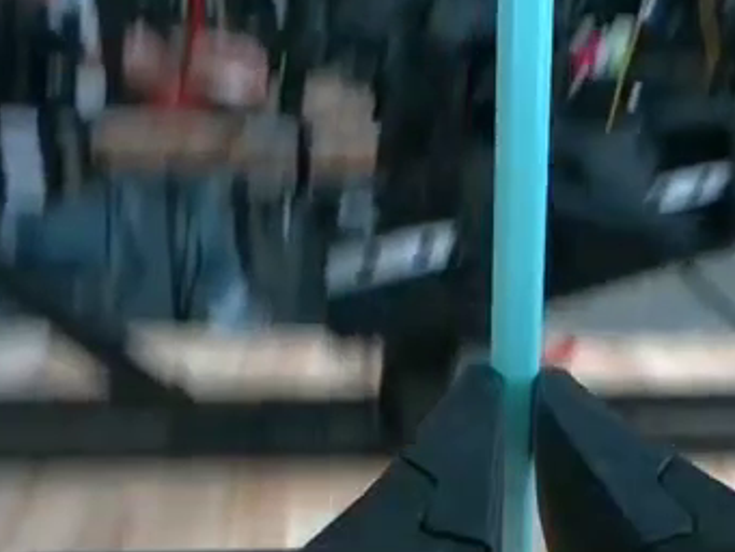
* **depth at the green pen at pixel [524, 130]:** 0.097 m
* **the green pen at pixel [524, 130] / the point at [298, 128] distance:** 1.419 m
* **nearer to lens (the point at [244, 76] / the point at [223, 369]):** the point at [223, 369]
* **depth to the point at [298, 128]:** 1.478 m
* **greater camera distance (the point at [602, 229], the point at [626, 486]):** the point at [602, 229]
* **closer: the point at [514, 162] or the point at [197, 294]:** the point at [514, 162]
